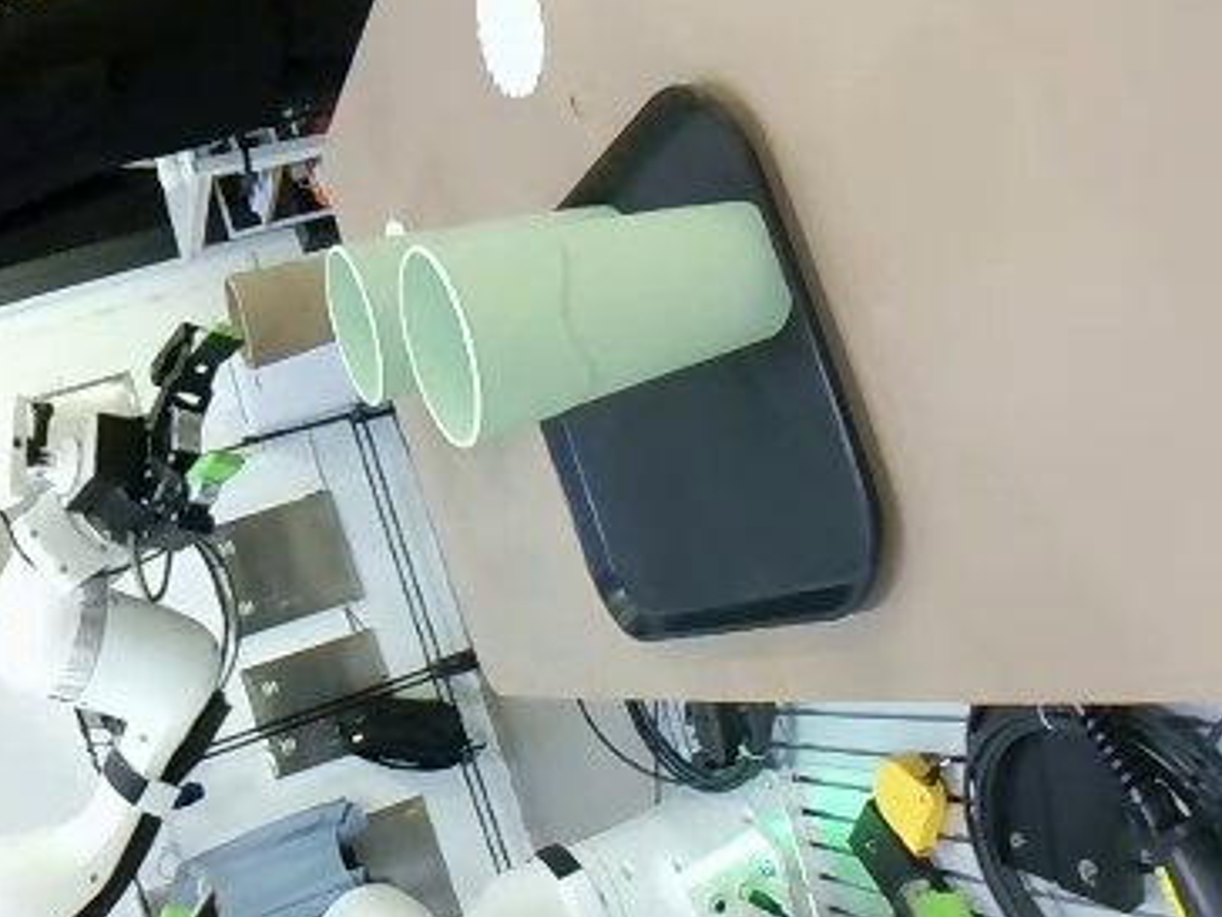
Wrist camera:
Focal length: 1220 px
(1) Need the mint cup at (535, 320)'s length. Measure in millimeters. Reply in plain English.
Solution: The real-world length of the mint cup at (535, 320) comes to approximately 168 mm.
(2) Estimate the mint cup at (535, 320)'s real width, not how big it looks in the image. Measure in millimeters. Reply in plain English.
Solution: The physical width of the mint cup at (535, 320) comes out to 72 mm.
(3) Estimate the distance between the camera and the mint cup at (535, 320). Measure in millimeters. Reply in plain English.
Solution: From the lens, the mint cup at (535, 320) is about 472 mm away.
